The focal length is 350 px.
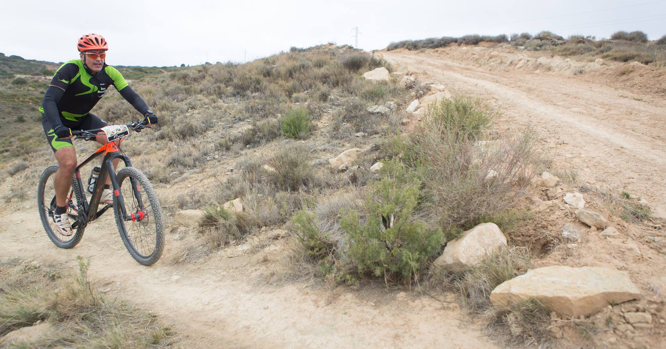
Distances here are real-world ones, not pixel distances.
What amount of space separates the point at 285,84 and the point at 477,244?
10.8 metres

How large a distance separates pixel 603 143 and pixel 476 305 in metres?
4.33

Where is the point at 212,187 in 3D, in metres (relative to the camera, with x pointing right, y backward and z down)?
(-2.10, -6.11, 0.23)

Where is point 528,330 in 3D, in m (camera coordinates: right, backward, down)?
(1.23, -2.18, 0.98)

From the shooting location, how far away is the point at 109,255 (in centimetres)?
445

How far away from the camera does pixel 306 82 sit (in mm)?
12560

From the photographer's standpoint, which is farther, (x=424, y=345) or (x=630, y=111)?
(x=630, y=111)

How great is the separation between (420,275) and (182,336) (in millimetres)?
1914

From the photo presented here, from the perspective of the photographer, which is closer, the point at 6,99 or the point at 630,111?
the point at 630,111

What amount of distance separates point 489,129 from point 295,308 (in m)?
4.40

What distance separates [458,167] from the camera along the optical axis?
3476 mm

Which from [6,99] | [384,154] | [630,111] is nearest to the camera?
[384,154]

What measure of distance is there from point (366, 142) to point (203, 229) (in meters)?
3.67

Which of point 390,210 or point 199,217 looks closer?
point 390,210

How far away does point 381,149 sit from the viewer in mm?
5900

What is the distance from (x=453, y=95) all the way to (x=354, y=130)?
2818mm

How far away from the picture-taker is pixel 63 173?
3894mm

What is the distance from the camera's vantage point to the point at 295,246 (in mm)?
3477

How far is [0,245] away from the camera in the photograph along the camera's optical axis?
203 inches

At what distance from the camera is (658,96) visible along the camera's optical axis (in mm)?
8293

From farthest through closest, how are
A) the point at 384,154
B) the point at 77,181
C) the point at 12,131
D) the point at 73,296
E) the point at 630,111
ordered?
the point at 12,131
the point at 630,111
the point at 384,154
the point at 77,181
the point at 73,296

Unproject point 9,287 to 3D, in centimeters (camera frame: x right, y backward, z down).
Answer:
(-320, -347, 112)

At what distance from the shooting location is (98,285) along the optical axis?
11.4 ft
